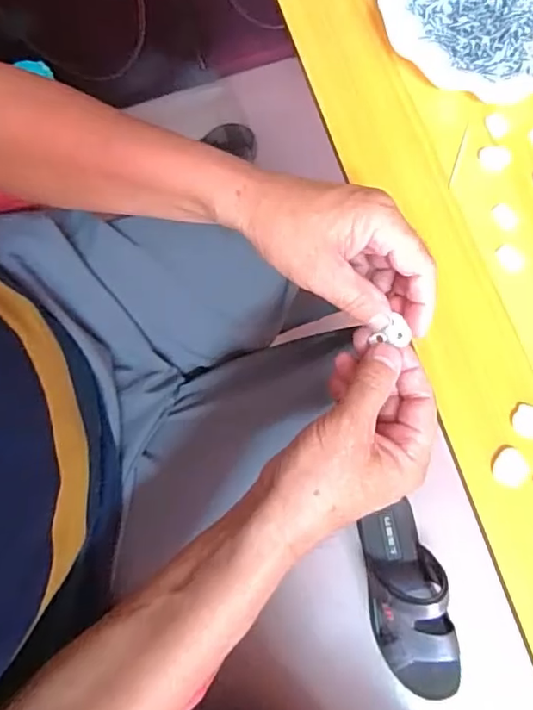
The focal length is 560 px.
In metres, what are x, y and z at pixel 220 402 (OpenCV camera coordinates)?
(-0.034, 0.027, 0.497)

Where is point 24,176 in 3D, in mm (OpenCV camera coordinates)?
(-153, -124, 363)

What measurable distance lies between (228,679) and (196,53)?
0.966 meters

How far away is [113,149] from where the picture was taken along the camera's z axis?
33.0cm

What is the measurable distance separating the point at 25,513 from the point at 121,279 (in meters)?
0.203

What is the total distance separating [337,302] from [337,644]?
2.211ft

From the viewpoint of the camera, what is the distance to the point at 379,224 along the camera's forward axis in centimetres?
30.9

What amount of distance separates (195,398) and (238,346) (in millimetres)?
62

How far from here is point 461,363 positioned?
0.398 m

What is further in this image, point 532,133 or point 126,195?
point 532,133

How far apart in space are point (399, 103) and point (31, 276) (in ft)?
1.089

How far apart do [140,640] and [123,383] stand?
20.0cm

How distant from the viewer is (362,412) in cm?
32.4

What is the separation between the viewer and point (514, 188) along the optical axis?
0.403 metres

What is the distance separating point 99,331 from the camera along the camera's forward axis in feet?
1.596

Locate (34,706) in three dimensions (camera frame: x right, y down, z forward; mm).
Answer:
(-115, 170, 346)

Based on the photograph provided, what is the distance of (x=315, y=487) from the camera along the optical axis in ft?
1.046

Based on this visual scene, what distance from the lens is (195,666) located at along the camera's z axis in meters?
0.331

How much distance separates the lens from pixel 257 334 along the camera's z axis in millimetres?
527
